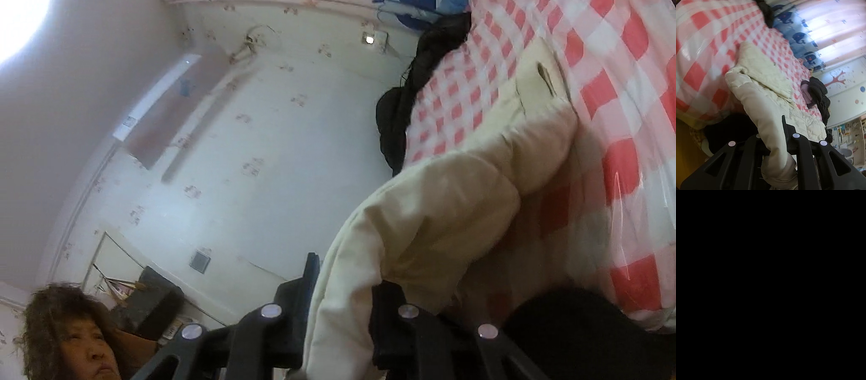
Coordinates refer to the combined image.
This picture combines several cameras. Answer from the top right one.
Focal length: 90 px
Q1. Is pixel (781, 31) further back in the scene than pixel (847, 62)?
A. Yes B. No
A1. B

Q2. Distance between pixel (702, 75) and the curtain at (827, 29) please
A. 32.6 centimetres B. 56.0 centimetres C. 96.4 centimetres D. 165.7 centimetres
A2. D

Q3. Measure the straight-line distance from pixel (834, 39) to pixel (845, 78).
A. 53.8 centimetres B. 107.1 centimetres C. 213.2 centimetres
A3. B

